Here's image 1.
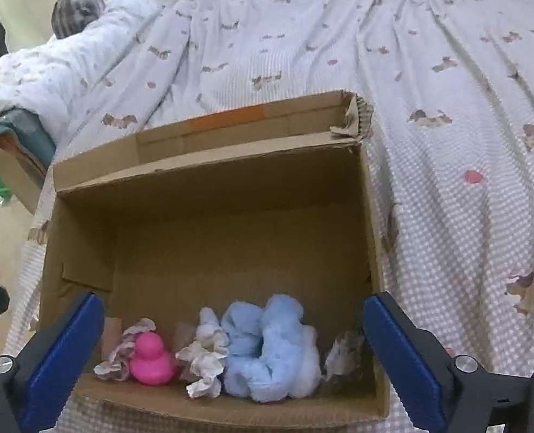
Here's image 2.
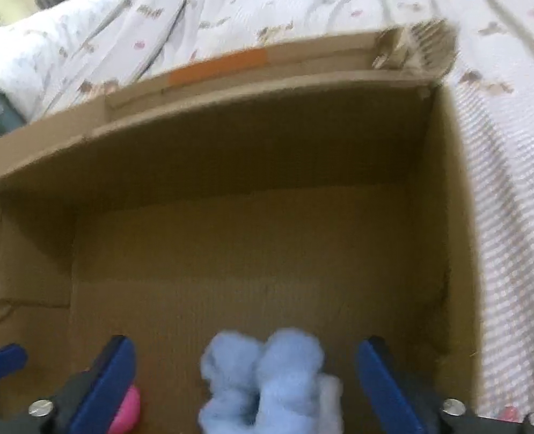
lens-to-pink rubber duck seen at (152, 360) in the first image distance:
277mm
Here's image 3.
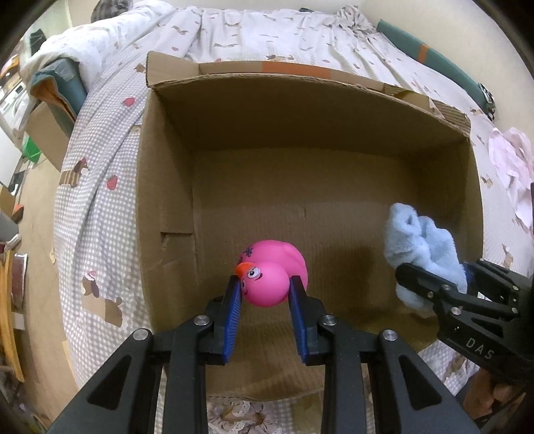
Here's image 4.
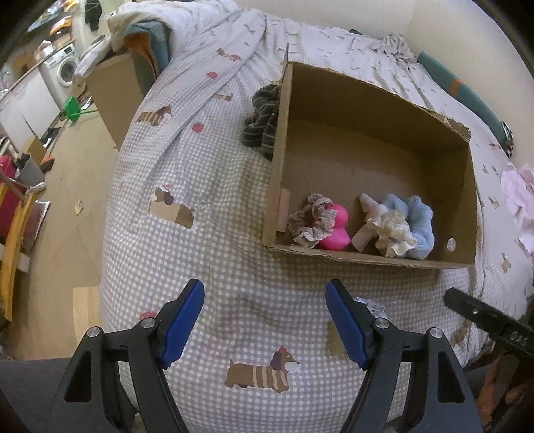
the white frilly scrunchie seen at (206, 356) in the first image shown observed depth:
236mm
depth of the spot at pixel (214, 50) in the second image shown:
524mm
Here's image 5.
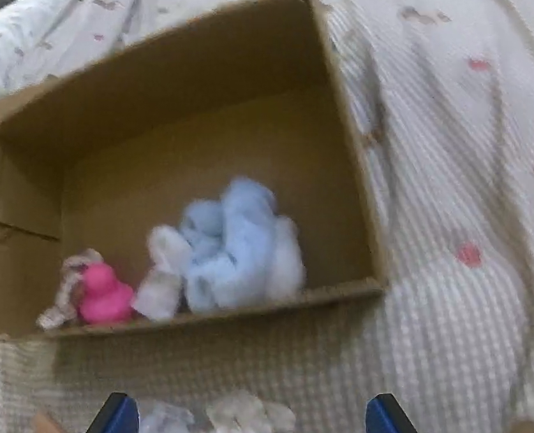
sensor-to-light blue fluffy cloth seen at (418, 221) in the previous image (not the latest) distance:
211mm
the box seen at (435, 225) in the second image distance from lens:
134mm
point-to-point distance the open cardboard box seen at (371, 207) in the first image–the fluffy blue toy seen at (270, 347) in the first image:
124mm
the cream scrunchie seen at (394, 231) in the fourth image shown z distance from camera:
194mm
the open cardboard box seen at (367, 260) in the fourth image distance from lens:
155mm
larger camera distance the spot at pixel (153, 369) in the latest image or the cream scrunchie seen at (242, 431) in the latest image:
the spot at pixel (153, 369) in the latest image
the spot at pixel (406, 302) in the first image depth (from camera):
274mm
